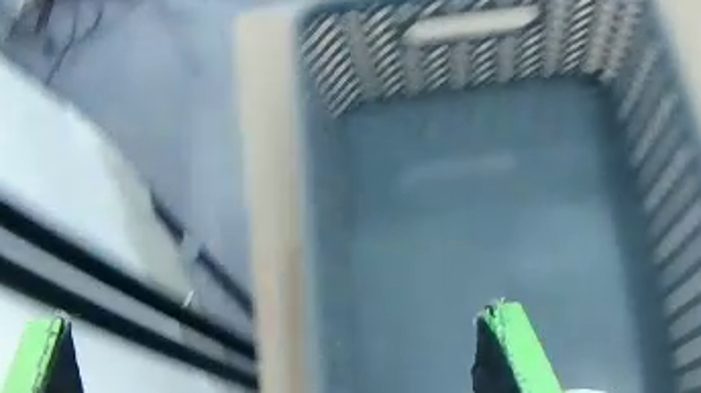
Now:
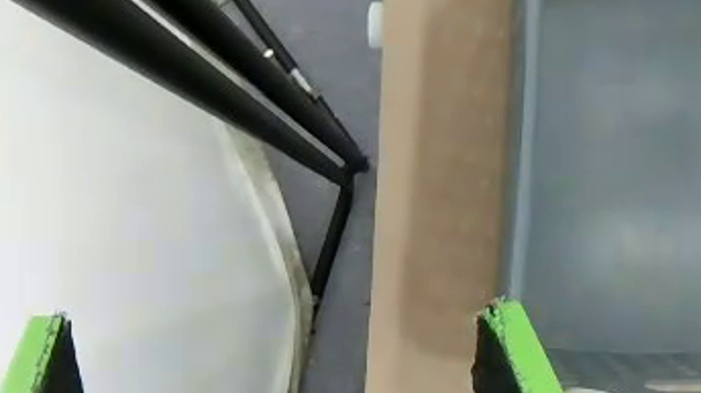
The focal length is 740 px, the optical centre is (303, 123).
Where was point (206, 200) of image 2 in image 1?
out of view
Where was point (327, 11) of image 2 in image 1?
hidden
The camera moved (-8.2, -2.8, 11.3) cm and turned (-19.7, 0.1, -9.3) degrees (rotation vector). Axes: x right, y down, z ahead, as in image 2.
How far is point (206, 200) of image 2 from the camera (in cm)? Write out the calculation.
Match in image 1: out of view, so can't triangulate
Depth by eye ~ 93.0 cm
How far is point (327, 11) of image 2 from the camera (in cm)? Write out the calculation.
Match in image 1: hidden, so can't triangulate
Depth by eye ~ 132.4 cm
